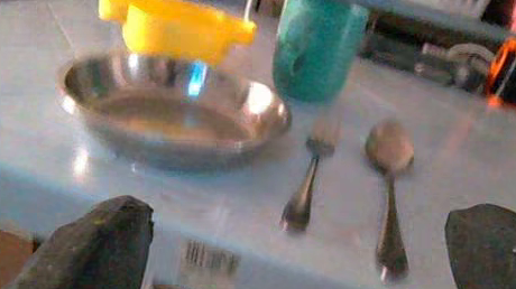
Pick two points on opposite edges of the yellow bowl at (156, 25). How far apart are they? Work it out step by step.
Actual size: about 13.8 cm
Endpoints: (100, 16), (251, 42)
Apparent size = sqrt((251 - 100)^2 + (42 - 16)^2) = 153 px
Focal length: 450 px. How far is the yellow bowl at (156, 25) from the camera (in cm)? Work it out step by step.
Depth = focal length * actual size / apparent size = 450 * 13.8 / 153 = 40.6 cm
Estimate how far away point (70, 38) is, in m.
0.471
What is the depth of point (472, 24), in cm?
82.2
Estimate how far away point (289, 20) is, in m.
0.421
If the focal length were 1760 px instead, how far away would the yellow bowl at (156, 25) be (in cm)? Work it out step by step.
Depth = focal length * actual size / apparent size = 1760 * 13.8 / 153 = 158.7 cm
